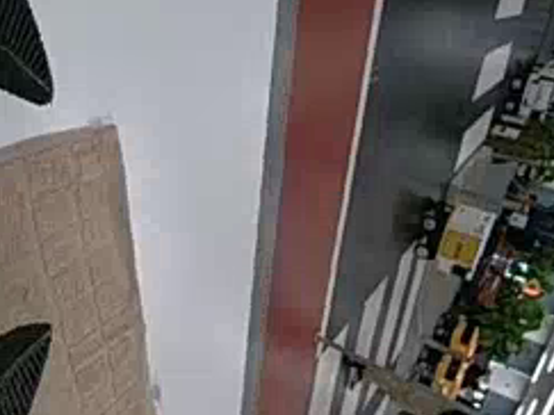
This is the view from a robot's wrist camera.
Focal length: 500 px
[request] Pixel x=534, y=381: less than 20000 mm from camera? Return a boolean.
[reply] True
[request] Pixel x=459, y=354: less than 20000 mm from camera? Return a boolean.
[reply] True
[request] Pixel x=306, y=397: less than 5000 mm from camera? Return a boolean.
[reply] True
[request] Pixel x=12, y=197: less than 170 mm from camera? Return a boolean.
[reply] False
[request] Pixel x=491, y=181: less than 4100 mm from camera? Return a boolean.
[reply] False
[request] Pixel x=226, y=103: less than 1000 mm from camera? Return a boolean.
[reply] True
